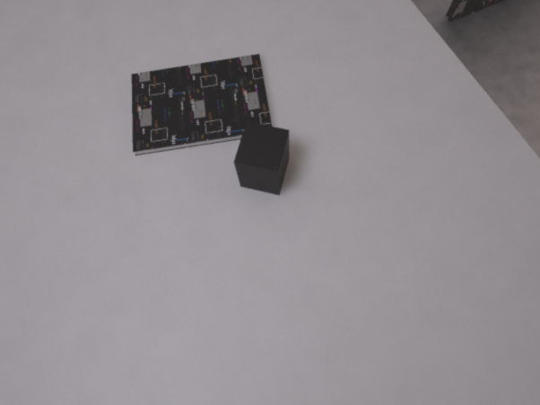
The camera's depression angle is 70°.
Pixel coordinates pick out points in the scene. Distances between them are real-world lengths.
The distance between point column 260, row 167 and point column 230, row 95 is 203 millimetres.
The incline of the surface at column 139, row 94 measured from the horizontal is 0°.
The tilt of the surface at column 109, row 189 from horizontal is 0°.
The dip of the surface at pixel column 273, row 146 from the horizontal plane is 0°.
